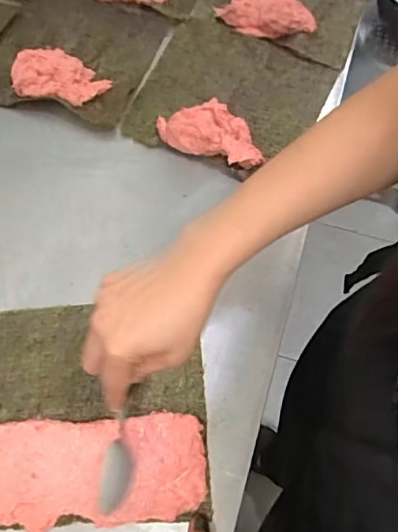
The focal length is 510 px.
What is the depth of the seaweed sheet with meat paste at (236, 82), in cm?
58.2
